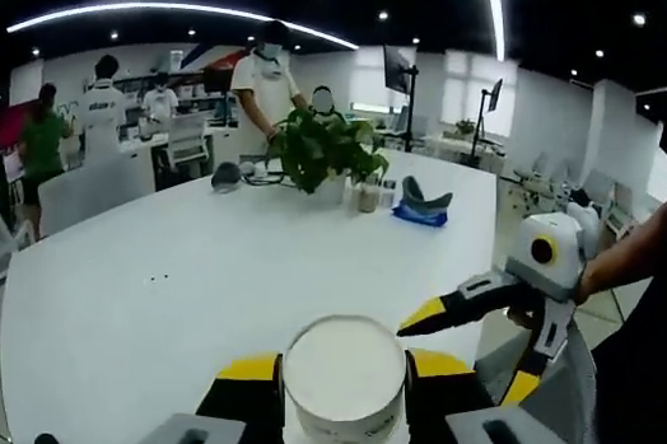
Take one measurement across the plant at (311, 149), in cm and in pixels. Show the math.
Real size ≈ 31.4 cm
Edge pixels: (277, 157), (372, 135)
Apparent size = √((372 - 277)² + (157 - 135)²) = 98 px
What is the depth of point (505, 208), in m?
3.375
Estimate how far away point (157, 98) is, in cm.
295.2
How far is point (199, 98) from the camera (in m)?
4.402
